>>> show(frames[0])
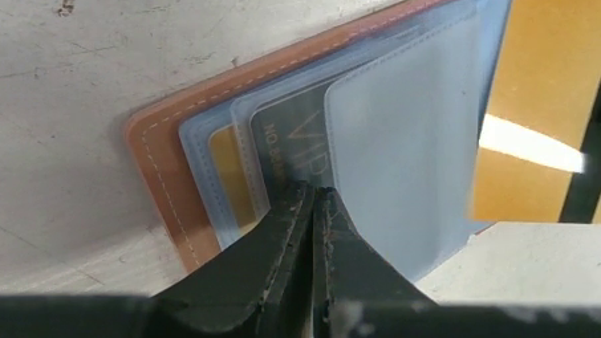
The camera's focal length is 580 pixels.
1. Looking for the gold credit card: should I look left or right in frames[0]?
right
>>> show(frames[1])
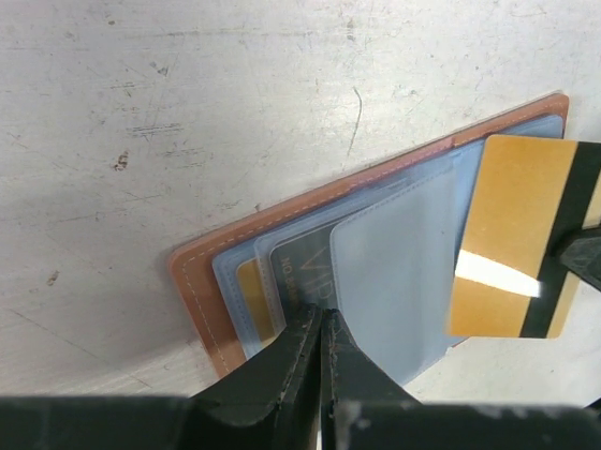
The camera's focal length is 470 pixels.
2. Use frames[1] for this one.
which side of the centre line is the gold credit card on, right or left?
right
